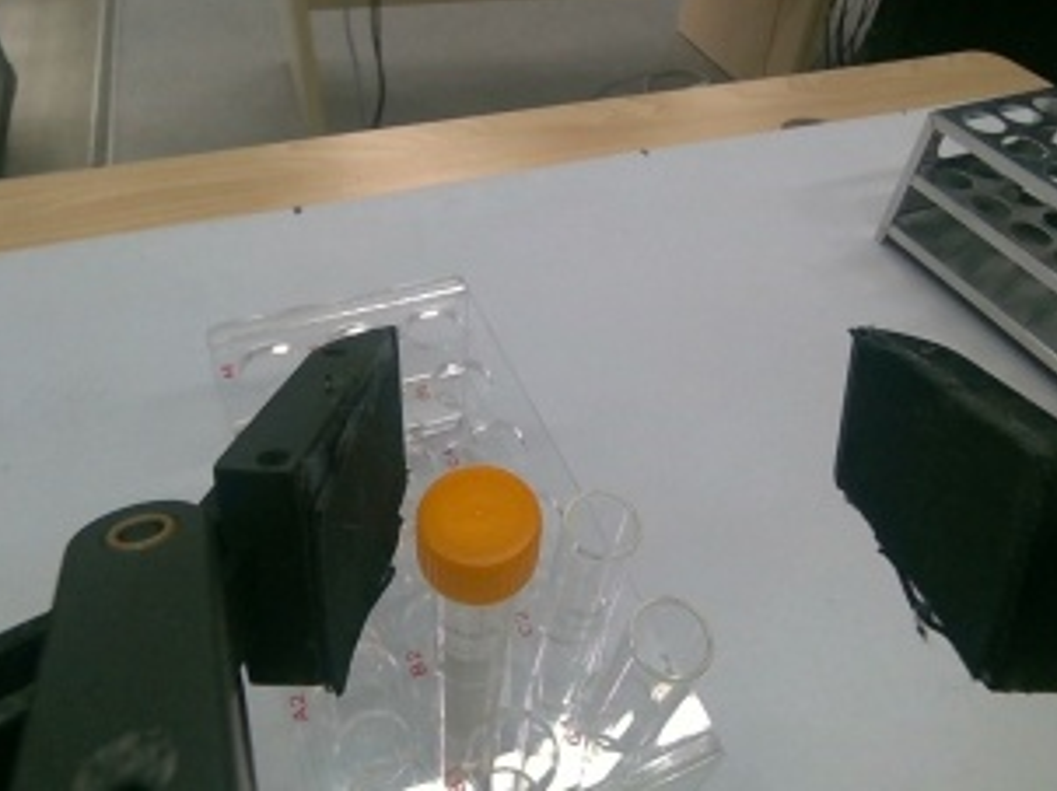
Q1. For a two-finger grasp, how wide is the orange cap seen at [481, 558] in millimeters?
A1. ~20 millimeters

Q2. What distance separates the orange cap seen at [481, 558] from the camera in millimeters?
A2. ~119 millimeters

